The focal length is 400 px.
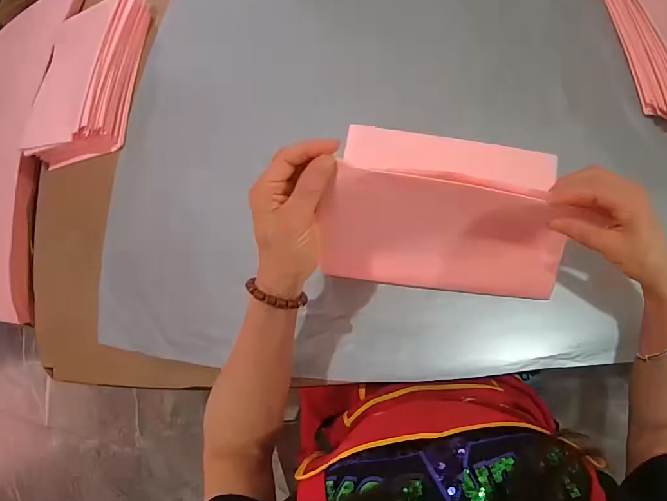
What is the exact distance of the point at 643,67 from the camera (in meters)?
0.376

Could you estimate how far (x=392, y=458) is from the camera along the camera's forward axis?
24.6 centimetres

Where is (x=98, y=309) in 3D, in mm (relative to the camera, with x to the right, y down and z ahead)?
(-345, 87, 499)

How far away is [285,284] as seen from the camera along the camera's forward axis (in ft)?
1.041

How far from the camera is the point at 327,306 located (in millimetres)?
441

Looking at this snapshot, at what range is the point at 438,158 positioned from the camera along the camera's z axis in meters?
0.407

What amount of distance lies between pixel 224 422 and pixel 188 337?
18.4 centimetres

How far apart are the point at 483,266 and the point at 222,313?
1.033ft

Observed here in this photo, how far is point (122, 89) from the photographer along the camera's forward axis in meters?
0.516

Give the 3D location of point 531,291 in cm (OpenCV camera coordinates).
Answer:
(21.3, 4.7, 39.2)

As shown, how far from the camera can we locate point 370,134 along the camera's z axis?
457mm

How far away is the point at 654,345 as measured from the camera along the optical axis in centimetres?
25.6

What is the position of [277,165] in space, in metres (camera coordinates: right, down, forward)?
(-0.043, -0.063, 0.292)

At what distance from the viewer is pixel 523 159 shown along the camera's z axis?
394mm
